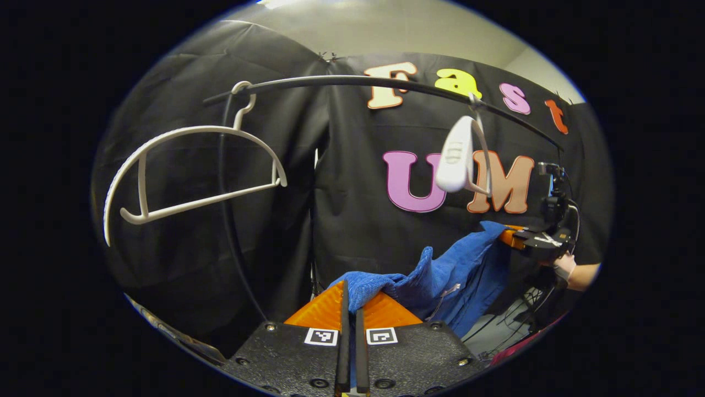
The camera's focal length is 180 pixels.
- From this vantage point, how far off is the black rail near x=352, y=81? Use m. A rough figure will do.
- About 0.18 m.
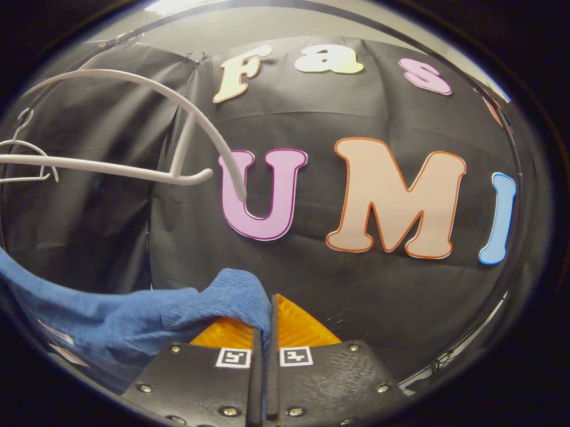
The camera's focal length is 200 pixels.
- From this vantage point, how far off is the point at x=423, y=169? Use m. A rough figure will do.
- About 0.35 m.
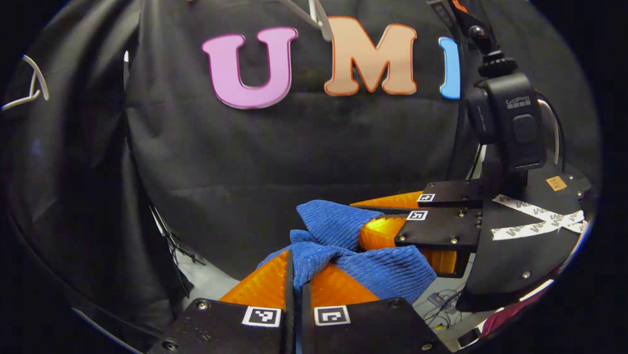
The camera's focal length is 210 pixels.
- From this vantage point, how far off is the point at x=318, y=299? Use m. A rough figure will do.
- About 0.08 m.
